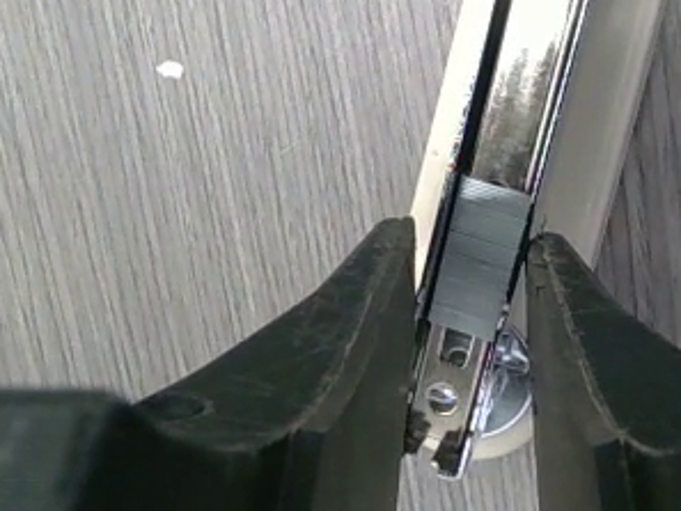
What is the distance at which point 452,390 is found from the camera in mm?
155

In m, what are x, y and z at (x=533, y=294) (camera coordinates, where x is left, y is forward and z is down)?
(-0.026, 0.121, 0.005)

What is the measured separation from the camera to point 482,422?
0.160m

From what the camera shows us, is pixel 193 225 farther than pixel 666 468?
Yes

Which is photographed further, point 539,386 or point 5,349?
point 5,349

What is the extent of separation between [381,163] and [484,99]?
0.132 feet

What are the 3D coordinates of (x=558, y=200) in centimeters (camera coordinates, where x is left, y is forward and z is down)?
(-4.0, 16.0, -1.0)

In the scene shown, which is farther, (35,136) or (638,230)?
(35,136)

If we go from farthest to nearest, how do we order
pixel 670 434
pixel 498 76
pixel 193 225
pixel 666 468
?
pixel 193 225
pixel 498 76
pixel 670 434
pixel 666 468

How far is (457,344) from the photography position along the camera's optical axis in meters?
0.153

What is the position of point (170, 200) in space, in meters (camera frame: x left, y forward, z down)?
(0.036, 0.200, -0.012)

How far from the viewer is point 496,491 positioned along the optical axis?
0.193m

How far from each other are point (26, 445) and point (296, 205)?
0.505ft

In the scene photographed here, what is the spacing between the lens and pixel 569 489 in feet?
0.261

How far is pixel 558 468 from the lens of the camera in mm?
89

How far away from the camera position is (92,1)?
0.191 meters

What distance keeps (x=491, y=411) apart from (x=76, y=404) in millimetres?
131

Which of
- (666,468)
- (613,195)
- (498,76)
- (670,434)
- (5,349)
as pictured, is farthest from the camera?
(5,349)

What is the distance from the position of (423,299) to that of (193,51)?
0.247 ft

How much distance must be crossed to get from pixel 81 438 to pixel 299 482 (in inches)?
1.01

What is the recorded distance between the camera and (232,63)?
184mm

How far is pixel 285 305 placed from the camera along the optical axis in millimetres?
198
